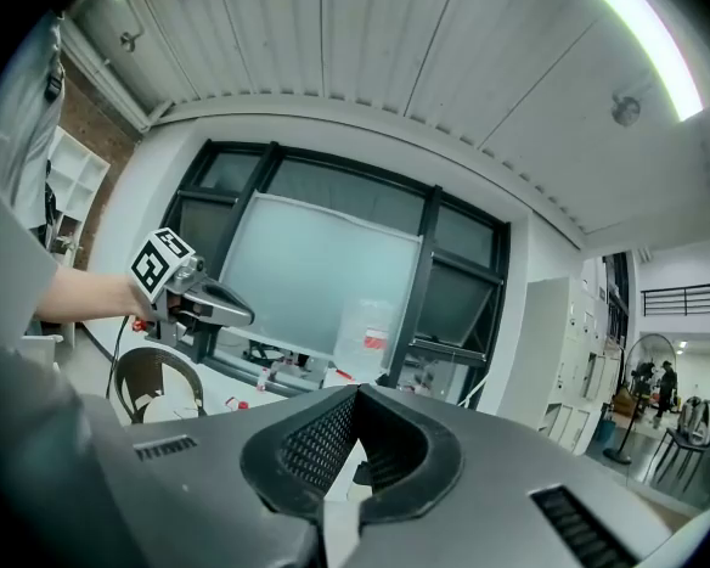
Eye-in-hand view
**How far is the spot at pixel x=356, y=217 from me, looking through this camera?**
The distance between the lens and the spot at pixel x=356, y=217 is 1.66 m.

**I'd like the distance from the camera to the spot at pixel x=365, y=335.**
The range from the camera to the spot at pixel x=365, y=335 is 0.88 m.

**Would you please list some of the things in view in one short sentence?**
I can see a large window, a chair, white shelves, a standing fan, a ceiling light and a hand-held gripper.

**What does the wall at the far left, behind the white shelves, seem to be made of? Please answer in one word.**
Brick

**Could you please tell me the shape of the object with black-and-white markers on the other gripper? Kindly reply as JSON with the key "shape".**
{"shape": "cube"}

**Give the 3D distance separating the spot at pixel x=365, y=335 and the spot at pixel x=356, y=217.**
A string stretched from the spot at pixel x=365, y=335 to the spot at pixel x=356, y=217 would measure 1.17 m.

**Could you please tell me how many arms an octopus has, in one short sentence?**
An octopus has eight arms.

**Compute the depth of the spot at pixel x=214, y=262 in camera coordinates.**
The spot at pixel x=214, y=262 sits 1.35 m from the camera.

